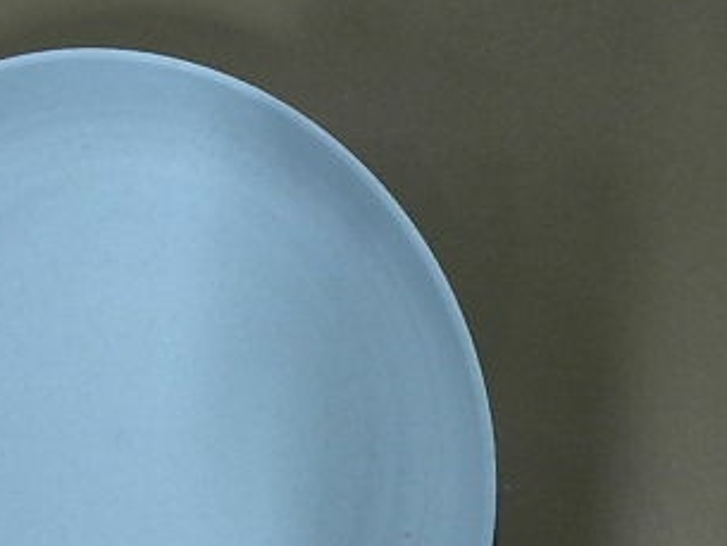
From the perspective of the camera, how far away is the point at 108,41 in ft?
1.09

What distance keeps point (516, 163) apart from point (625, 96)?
3.5 cm

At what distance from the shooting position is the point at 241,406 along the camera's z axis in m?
0.33

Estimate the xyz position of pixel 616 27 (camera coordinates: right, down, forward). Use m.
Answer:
(0.070, -0.068, 0.300)

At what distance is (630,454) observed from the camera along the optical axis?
0.31 m

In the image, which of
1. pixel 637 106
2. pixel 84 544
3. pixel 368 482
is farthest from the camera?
pixel 84 544

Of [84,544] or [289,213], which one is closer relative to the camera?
[289,213]

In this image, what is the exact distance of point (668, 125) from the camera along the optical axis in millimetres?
300

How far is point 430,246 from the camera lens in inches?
12.56

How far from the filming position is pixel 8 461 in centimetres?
34.6

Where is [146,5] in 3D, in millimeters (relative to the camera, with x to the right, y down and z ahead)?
(-66, -81, 328)

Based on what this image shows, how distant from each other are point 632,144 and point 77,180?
0.533ft

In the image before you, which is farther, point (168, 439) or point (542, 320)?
point (168, 439)

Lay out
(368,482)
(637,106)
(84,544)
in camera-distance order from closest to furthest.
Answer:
(637,106)
(368,482)
(84,544)

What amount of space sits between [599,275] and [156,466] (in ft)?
0.47

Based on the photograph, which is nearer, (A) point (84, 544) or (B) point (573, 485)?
(B) point (573, 485)

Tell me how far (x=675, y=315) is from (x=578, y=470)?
0.169ft

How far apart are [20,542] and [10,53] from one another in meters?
0.15

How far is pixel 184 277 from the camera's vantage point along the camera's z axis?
0.33 meters

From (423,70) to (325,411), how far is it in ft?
0.34

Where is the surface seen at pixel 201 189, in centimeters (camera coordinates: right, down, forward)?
(-4.8, -2.4, 32.2)

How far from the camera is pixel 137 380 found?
1.101 ft

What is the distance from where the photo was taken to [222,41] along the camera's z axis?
1.064 ft
